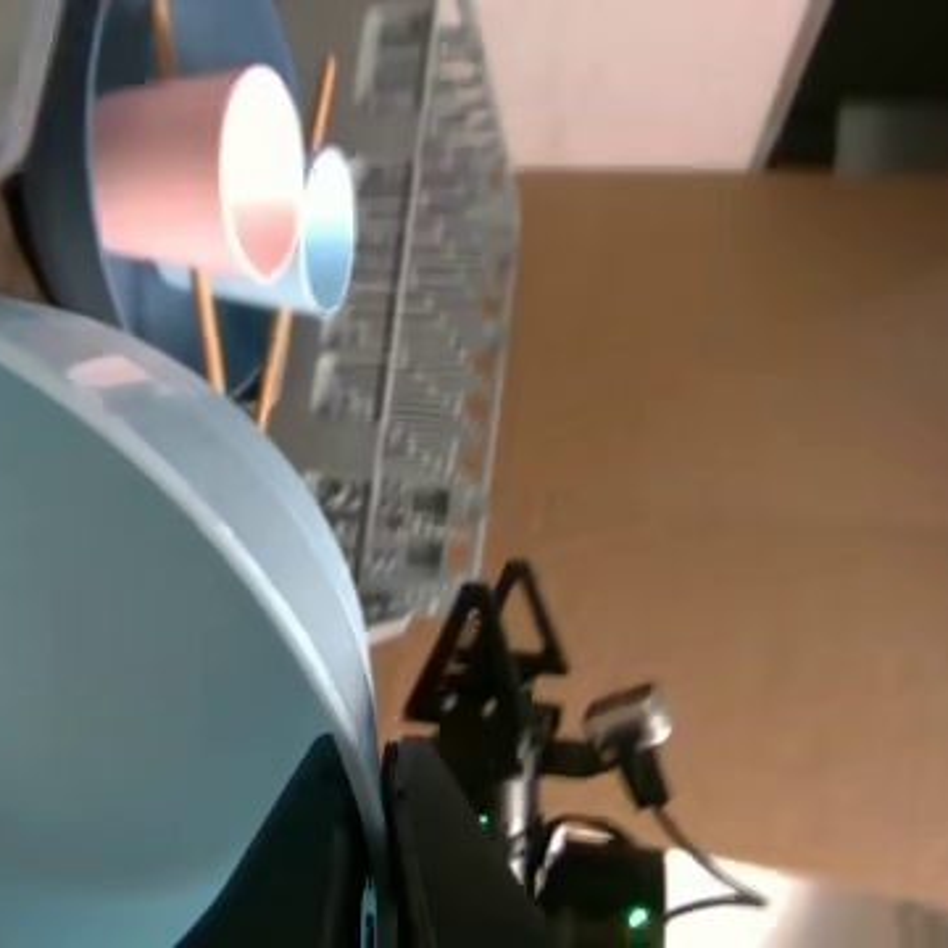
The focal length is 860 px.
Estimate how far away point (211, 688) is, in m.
0.128
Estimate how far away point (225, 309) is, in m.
0.442
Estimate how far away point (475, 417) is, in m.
0.959
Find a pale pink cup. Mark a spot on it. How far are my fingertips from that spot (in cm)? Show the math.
Where the fingertips would meet: at (353, 778), depth ≈ 9.5 cm
Pale pink cup: at (201, 132), depth ≈ 29.0 cm
Forward = object depth - fingertip depth = 29.0 - 9.5 = 19.5 cm
Right of the fingertips ≈ -5.4 cm
Down from the fingertips ≈ -15.0 cm
Distance = √(forward² + right² + down²) = √(19.5² + (-5.4)² + (-15.0)²) = 25.2 cm
